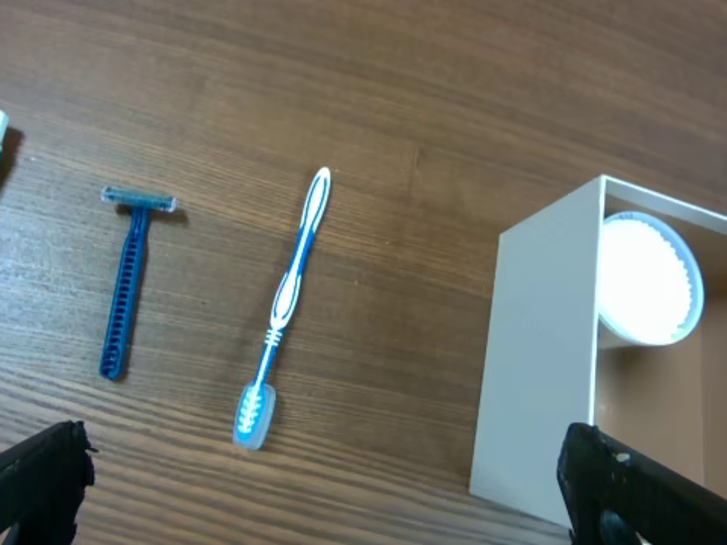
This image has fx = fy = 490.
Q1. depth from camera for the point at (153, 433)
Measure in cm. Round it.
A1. approx. 27 cm

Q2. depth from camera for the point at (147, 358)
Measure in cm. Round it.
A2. approx. 28 cm

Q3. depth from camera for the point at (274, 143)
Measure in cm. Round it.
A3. approx. 34 cm

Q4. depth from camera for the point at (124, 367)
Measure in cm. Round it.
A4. approx. 28 cm

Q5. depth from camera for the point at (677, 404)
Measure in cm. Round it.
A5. approx. 38 cm

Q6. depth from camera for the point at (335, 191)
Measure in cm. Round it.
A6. approx. 34 cm

